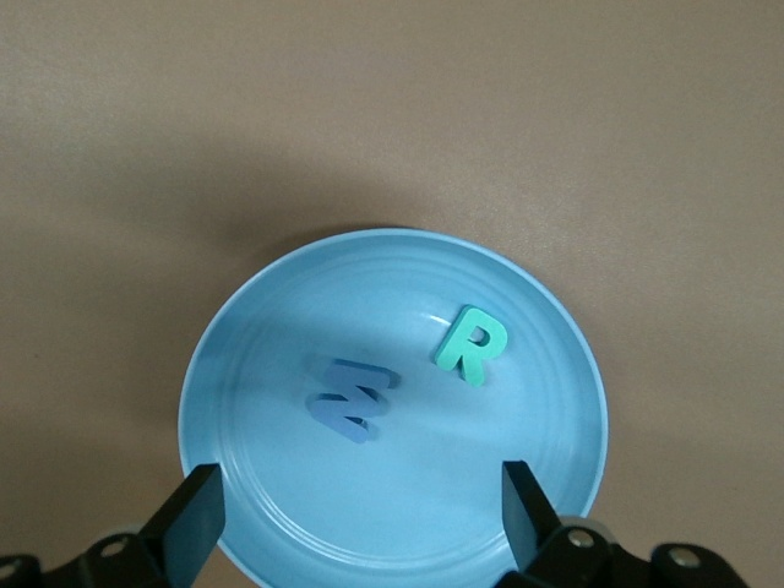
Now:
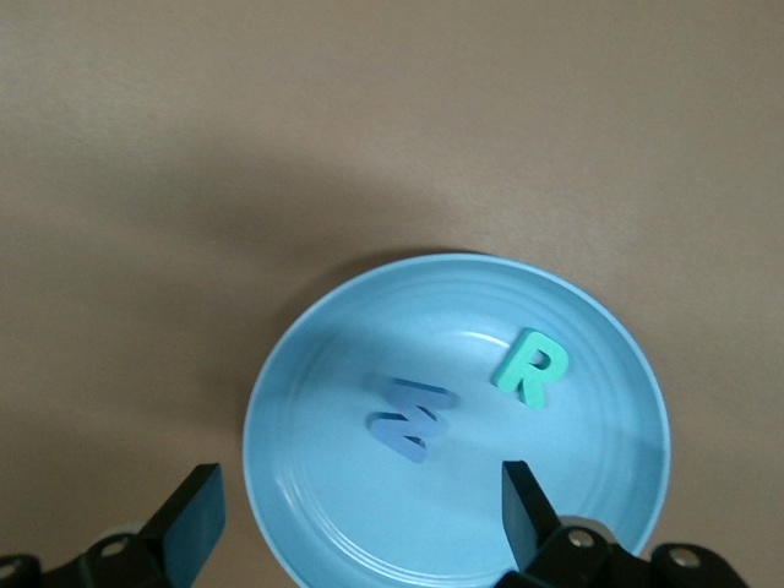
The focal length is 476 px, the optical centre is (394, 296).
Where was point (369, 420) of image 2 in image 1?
[310, 402]
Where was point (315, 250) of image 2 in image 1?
[250, 230]
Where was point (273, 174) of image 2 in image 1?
[205, 152]
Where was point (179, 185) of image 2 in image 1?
[108, 165]
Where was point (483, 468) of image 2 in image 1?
[427, 447]
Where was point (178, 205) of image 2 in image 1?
[107, 185]
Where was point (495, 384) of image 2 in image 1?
[435, 362]
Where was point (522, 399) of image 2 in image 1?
[462, 377]
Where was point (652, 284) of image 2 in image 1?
[591, 259]
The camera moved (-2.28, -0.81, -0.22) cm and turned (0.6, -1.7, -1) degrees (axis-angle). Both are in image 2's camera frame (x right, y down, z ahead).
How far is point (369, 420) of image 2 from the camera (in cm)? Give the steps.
Same point in image 1: (310, 402)
Lens distortion: small
Corrected for the turn = (310, 402) rotated by (-0.6, 1.7, 1) degrees = (322, 405)
Disparity in x = 322 - 369 = -47 px
Pixels from centre = 322 - 394 = -72 px
Depth = (focal length * move right - pixels from centre * move ahead) / disparity = (476 * (-2.28) - (-72) * (-0.22)) / (-47) = (-1085.28 - 15.84) / (-47) = -1101.12 / (-47) = 23.4 cm
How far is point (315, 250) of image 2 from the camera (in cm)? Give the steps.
Same point in image 1: (250, 230)
Lens distortion: small
Corrected for the turn = (250, 230) rotated by (-0.6, 1.7, 1) degrees = (267, 233)
Disparity in x = 267 - 315 = -48 px
Pixels from centre = 267 - 394 = -127 px
Depth = (focal length * move right - pixels from centre * move ahead) / disparity = (476 * (-2.28) - (-127) * (-0.22)) / (-48) = (-1085.28 - 27.94) / (-48) = -1113.22 / (-48) = 23.2 cm
